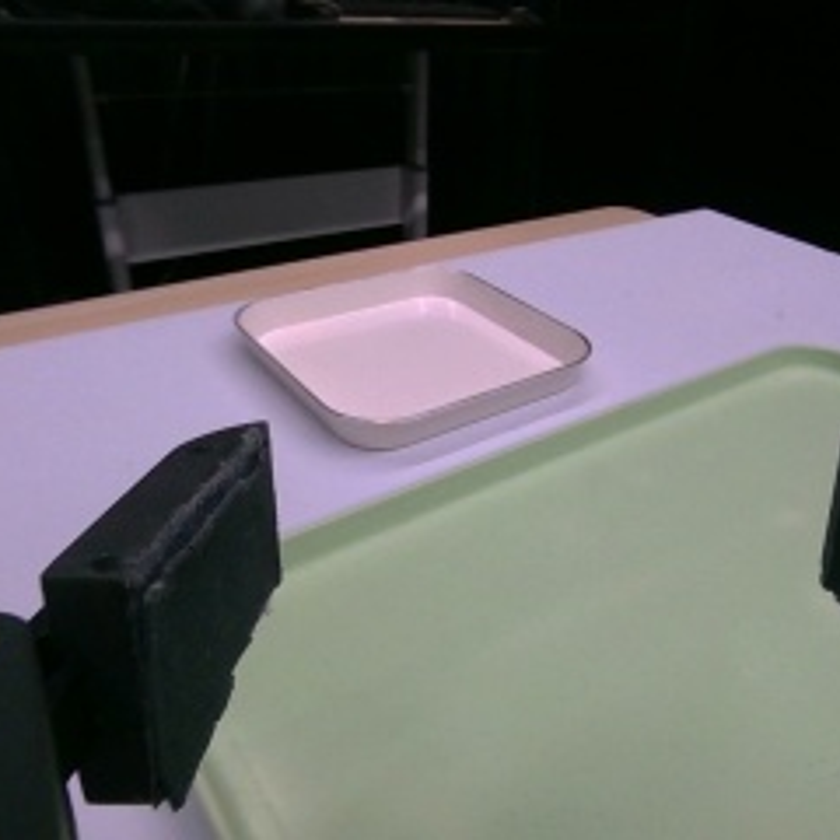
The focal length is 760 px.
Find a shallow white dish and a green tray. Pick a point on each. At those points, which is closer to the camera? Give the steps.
Shallow white dish: pixel (411, 351), depth ≈ 42.3 cm
Green tray: pixel (561, 659), depth ≈ 24.2 cm
Comparison: 24.2 < 42.3
Closer to the camera: green tray
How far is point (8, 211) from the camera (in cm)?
134.5
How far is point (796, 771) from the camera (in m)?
0.213
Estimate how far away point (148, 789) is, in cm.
6.0
